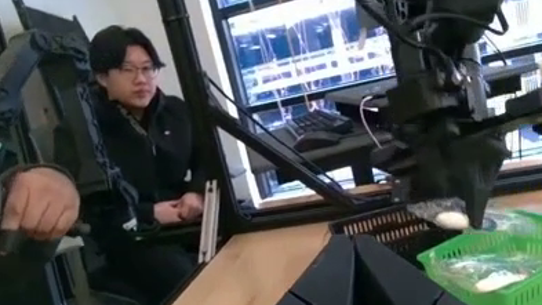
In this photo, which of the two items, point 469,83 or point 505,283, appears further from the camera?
point 469,83

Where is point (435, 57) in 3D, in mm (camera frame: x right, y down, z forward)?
(146, -84, 390)

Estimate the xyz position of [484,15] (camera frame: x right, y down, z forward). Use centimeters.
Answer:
(18.1, -11.5, 36.8)

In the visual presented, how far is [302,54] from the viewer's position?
3568 mm

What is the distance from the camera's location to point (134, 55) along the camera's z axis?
4.699 feet

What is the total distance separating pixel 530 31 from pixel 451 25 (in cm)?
345.9

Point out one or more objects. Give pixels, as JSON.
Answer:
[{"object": "person", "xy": [141, 119]}]

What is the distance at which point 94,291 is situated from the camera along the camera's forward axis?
5.356 ft

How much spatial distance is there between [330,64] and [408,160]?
3172mm

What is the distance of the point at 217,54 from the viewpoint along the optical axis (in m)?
3.680

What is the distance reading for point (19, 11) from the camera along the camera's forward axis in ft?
8.670

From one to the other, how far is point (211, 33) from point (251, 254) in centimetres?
316.6

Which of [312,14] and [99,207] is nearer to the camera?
[99,207]

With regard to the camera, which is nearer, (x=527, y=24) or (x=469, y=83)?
(x=469, y=83)

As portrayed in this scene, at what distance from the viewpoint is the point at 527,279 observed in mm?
353

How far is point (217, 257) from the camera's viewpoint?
74.1 centimetres

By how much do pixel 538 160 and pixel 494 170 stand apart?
1.448 feet

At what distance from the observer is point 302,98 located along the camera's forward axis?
3.634m
